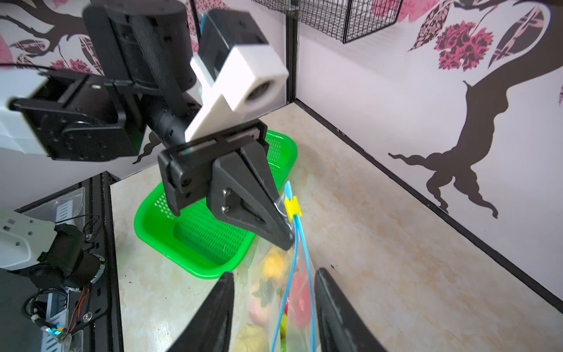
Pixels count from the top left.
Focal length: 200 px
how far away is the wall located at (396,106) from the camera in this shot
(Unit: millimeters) Its depth is about 518mm.
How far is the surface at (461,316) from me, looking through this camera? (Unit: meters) 0.362m, roughly.
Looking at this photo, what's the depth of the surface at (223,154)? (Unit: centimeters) Roughly 15.2cm from the viewpoint.
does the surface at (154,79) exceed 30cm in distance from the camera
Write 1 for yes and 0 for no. 0
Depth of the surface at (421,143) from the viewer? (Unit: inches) Depth: 19.7in.
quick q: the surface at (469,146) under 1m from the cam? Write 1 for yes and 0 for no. 1
